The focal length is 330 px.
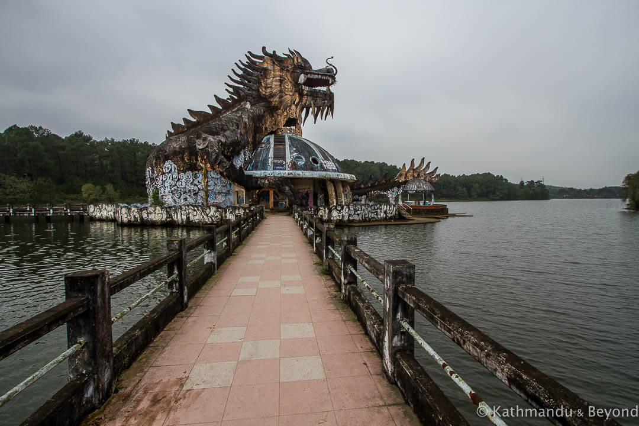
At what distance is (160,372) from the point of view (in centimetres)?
352

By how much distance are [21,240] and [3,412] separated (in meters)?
20.5

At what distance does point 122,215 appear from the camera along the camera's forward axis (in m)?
25.8

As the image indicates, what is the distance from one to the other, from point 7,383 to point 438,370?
662 centimetres

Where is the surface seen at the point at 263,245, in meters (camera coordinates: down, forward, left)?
(1.17, 12.05, 2.03)

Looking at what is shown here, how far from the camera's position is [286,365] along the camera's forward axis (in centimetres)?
362

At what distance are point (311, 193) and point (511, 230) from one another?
60.8ft

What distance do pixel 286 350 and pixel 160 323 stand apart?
183 centimetres

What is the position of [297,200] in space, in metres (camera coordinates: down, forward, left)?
(-1.02, 26.69, 1.79)

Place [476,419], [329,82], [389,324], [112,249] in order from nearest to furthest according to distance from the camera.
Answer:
[389,324]
[476,419]
[112,249]
[329,82]

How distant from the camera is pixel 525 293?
31.4 ft

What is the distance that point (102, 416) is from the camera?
2.83 metres

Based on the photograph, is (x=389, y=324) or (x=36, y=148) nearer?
(x=389, y=324)

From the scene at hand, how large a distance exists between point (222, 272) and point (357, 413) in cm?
580

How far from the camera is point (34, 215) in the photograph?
32438 mm

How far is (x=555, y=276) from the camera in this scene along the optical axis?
11.7 m

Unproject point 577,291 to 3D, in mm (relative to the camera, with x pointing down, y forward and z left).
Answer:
(2353, 9875, -7677)

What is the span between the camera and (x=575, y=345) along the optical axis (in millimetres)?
6367

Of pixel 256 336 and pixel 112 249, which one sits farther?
pixel 112 249

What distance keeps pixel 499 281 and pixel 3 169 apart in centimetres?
6313

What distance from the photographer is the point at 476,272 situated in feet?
39.6

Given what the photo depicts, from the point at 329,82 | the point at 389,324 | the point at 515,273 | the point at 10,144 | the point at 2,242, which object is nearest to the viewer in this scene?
the point at 389,324

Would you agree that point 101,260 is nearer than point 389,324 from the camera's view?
No
